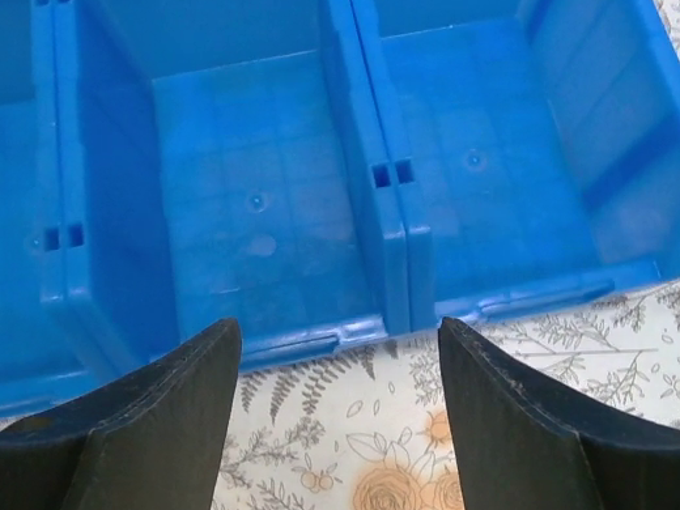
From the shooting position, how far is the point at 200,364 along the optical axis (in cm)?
10.9

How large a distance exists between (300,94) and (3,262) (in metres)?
0.234

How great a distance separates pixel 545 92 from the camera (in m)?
0.364

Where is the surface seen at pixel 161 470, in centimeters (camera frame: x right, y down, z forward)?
(-3.1, 3.7, 8.7)

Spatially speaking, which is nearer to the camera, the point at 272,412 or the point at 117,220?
the point at 117,220

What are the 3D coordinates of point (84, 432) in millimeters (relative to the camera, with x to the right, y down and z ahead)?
(-34, 24, 68)

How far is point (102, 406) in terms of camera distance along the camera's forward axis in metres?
0.083

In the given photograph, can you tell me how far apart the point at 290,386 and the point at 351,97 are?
0.176 meters

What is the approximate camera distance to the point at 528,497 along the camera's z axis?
77mm

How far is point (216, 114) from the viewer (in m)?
0.371

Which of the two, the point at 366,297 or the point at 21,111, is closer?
the point at 366,297

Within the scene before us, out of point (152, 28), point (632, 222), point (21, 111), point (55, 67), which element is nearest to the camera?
point (55, 67)

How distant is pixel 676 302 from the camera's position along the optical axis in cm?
32.6

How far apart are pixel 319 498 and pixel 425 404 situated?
0.276 feet

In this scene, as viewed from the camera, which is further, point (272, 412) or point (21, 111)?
point (21, 111)

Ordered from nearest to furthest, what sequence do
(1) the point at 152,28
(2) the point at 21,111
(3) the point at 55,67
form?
1. (3) the point at 55,67
2. (1) the point at 152,28
3. (2) the point at 21,111

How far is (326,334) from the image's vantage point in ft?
0.858

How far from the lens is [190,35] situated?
13.89 inches

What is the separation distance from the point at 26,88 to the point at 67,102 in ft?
0.505

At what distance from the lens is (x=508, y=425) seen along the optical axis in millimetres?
87

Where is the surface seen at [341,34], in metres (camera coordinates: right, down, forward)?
(0.001, -0.111, 0.260)

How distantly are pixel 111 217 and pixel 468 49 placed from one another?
0.274m

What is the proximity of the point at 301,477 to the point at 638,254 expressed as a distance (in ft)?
0.772
